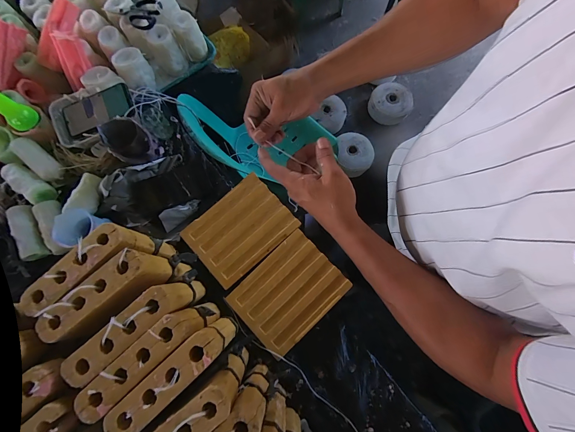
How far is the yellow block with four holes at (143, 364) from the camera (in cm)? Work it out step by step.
Edges: (77, 416), (210, 302)
Physical span ≈ 25.3 cm
Span in pixels = √((210 − 77)² + (416 − 302)²) = 175 px
Focal length ≈ 280 px
Distance = focal length × physical span / span in pixels = 280 × 25.3 / 175 = 40.5 cm
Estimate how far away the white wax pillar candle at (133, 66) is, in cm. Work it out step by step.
Edges: (124, 47), (153, 90)
Physical span ≈ 12.9 cm
Span in pixels = √((153 − 124)² + (90 − 47)²) = 52 px
Distance = focal length × physical span / span in pixels = 280 × 12.9 / 52 = 69.5 cm
